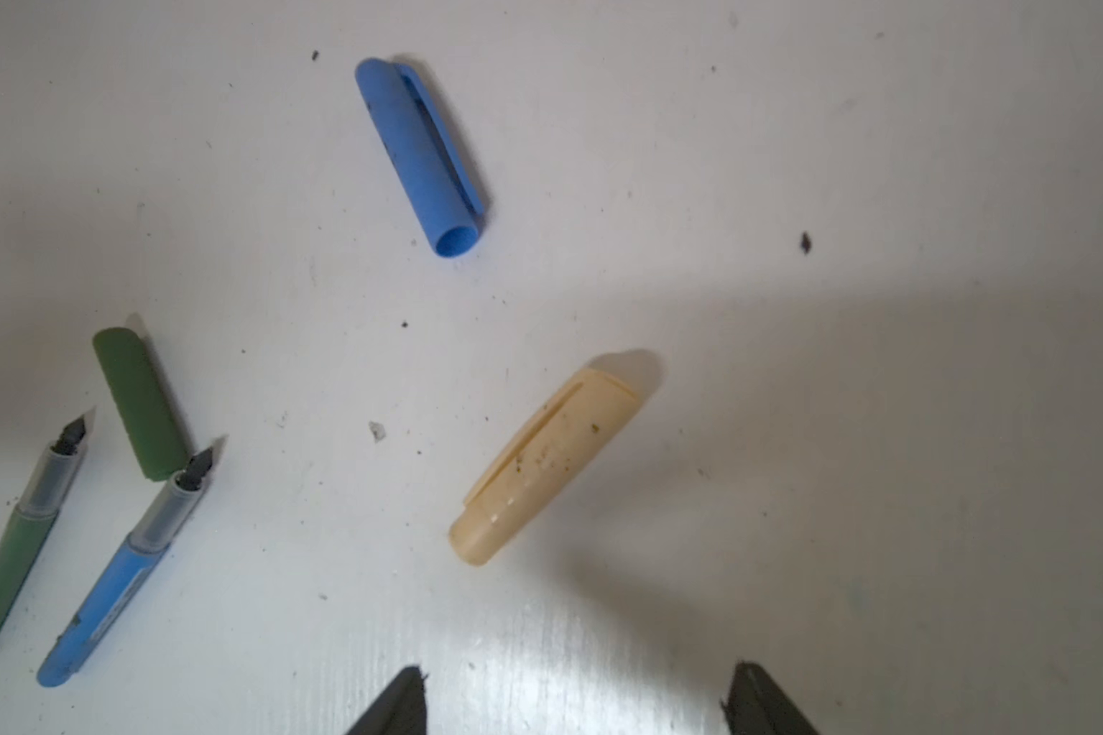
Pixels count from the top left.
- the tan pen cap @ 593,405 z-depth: 0.112 m.
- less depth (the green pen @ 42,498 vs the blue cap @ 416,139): The blue cap.
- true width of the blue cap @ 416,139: 0.017 m.
